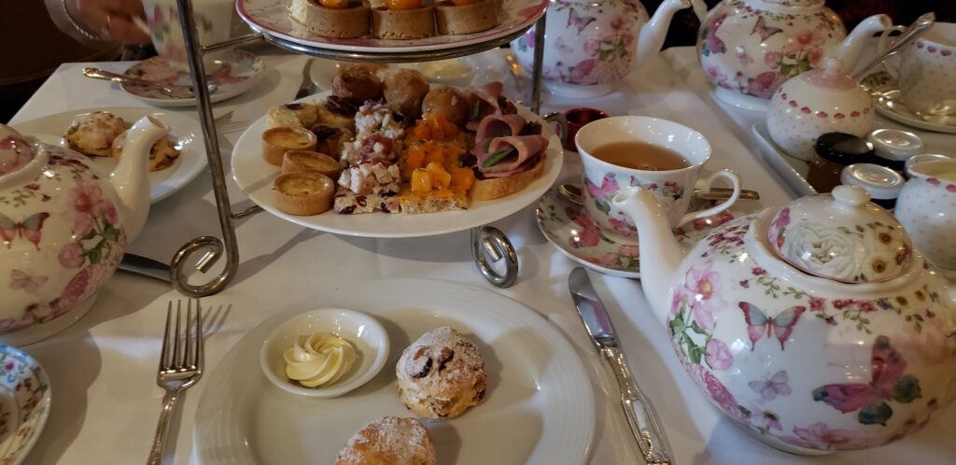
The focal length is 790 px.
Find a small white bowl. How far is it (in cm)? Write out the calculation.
Position in the image: (335, 325)
Edges: (260, 356), (388, 341)
Apparent size = sqrt((388 - 260)^2 + (356 - 341)^2) = 129 px
Actual size ≈ 8.0 cm
Distance from the camera = focal length * actual size / apparent size = 790 * 8.0 / 129 = 49.0 cm
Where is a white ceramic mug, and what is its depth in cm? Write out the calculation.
Position in the image: (651, 181)
Edges: (584, 167), (739, 181)
Apparent size = sqrt((739 - 584)^2 + (181 - 167)^2) = 156 px
Actual size ≈ 11.5 cm
Distance from the camera = focal length * actual size / apparent size = 790 * 11.5 / 156 = 58.2 cm
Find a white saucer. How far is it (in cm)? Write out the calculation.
Position in the image: (599, 245)
Edges: (539, 228), (739, 215)
Apparent size = sqrt((739 - 539)^2 + (228 - 215)^2) = 200 px
Actual size ≈ 15.2 cm
Distance from the camera = focal length * actual size / apparent size = 790 * 15.2 / 200 = 60.0 cm
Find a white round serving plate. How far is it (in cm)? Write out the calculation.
Position in the image: (385, 222)
Edges: (241, 188), (536, 199)
Apparent size = sqrt((536 - 241)^2 + (199 - 188)^2) = 295 px
Actual size ≈ 20.7 cm
Distance from the camera = focal length * actual size / apparent size = 790 * 20.7 / 295 = 55.4 cm
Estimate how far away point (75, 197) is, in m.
0.475
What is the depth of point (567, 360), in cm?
47.7
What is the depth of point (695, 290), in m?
0.428
